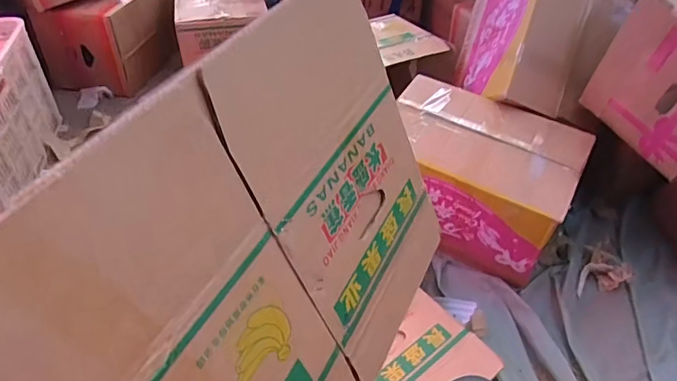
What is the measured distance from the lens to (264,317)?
1.462 ft

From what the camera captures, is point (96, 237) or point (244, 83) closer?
point (96, 237)

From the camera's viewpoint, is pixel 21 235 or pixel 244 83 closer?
pixel 21 235

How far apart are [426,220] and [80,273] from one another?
490 millimetres

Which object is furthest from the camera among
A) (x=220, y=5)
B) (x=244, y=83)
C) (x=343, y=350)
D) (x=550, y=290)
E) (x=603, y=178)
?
(x=220, y=5)

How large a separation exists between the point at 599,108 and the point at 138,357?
1.148 metres

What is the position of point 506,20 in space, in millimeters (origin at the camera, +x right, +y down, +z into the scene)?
(414, -420, 1248)

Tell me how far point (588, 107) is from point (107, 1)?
1.423m

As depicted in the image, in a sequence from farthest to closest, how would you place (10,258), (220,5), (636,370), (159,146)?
1. (220,5)
2. (636,370)
3. (159,146)
4. (10,258)

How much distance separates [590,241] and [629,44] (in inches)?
20.23

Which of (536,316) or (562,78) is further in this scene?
(562,78)

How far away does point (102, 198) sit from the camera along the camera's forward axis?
33.0cm

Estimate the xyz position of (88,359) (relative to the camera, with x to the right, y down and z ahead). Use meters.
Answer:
(-0.156, 0.105, 0.316)

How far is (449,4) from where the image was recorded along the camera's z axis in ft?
6.308

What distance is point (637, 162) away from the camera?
126.7 centimetres

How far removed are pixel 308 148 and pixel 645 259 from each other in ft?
3.864

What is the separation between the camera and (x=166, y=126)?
36.5cm

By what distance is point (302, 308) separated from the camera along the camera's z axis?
49.0 cm

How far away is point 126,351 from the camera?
0.339 m

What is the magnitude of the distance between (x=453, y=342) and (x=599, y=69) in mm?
709

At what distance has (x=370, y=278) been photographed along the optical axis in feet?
1.930

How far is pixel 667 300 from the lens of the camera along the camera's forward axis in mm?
1211

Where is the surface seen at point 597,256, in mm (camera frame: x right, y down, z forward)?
(633, 162, 1239)
